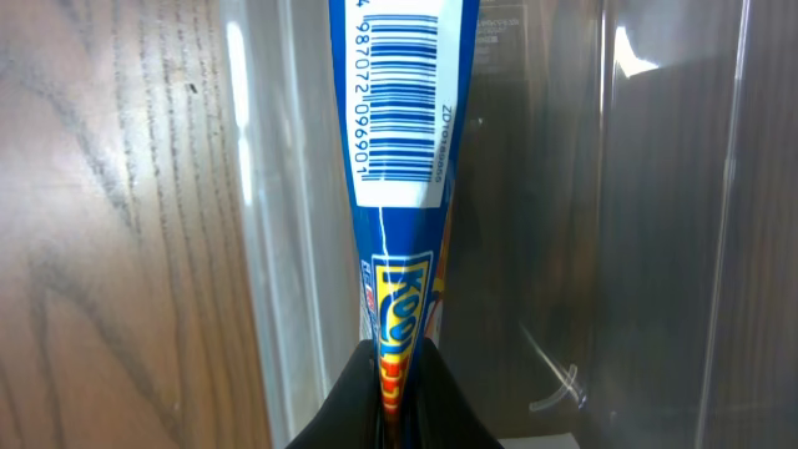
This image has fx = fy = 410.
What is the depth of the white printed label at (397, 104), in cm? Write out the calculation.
Actual size ≈ 1.9 cm
Endpoints: (347, 104), (455, 104)
Size in the image = 455 - 347 = 108 px
Depth = focal length · actual size / size in the image = 410 · 1.9 / 108 = 7.2 cm
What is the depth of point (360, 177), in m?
0.071
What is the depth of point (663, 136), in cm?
18.1
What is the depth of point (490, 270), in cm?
19.1
